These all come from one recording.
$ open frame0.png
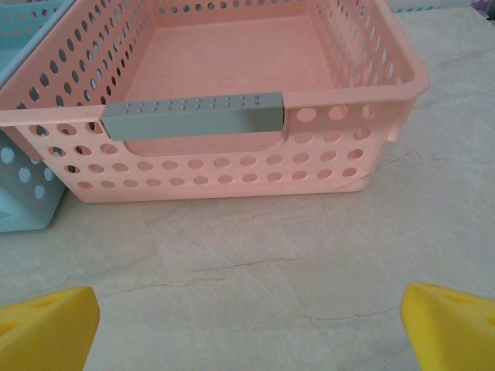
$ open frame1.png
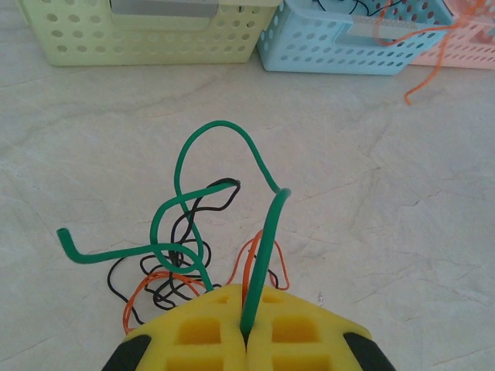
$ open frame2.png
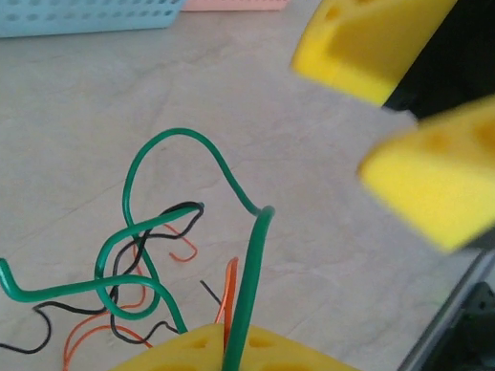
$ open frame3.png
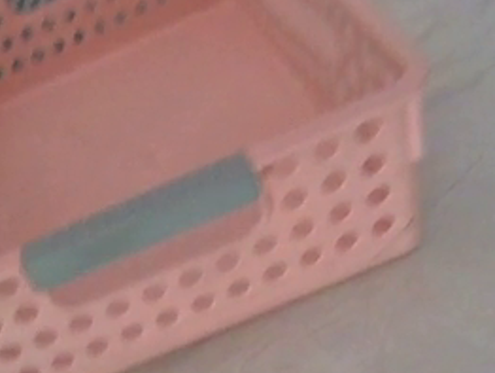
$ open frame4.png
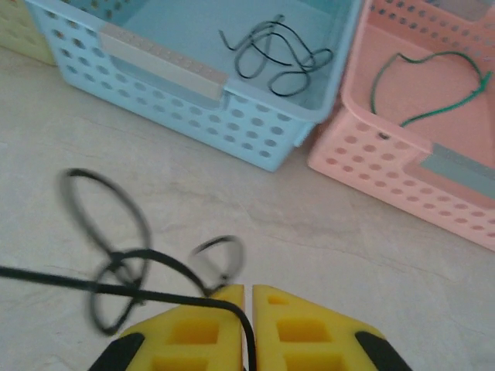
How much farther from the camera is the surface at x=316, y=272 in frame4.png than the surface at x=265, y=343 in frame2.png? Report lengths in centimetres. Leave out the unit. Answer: 14.4
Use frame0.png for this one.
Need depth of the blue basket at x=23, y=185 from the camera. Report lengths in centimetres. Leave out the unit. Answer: 17.2
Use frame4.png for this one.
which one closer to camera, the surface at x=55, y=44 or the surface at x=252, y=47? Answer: surface at x=55, y=44
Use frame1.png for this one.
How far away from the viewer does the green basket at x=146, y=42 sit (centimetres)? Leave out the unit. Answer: 26.4
